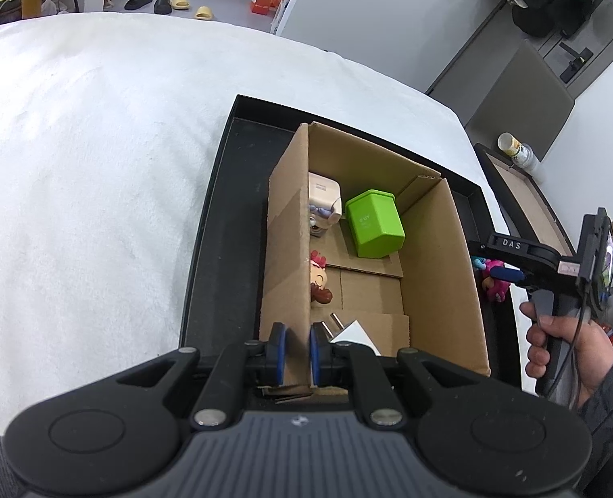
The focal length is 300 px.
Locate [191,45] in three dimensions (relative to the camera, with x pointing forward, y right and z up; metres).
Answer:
(0.399, -0.191, 0.346)

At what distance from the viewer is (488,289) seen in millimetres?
356

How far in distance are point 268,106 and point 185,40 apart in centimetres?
26.6

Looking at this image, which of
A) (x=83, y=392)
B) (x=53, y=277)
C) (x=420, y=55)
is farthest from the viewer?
(x=420, y=55)

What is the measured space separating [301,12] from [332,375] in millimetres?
1605

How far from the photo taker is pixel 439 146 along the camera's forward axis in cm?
52.2

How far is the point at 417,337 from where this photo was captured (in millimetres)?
264

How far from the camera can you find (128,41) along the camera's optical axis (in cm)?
35.7

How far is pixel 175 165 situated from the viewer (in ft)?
0.90

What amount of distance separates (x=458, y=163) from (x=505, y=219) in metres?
0.17

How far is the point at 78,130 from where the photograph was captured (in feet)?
0.82

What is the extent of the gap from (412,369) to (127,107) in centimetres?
38.4

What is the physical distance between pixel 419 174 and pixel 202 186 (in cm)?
20.7

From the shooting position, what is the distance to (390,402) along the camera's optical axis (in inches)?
2.48

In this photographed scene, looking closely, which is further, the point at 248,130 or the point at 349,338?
the point at 248,130

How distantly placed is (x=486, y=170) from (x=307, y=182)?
61.1 centimetres

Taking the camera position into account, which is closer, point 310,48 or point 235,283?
point 235,283

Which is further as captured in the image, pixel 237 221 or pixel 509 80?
pixel 509 80

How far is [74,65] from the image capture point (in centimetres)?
29.4

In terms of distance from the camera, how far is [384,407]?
0.06 metres

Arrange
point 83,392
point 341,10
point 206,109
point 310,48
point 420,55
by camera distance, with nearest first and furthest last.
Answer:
point 83,392, point 206,109, point 310,48, point 341,10, point 420,55

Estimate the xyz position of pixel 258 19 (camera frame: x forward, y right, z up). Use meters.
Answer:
(1.536, -0.301, 1.498)

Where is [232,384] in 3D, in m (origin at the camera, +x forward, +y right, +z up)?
(0.073, -0.019, -0.036)
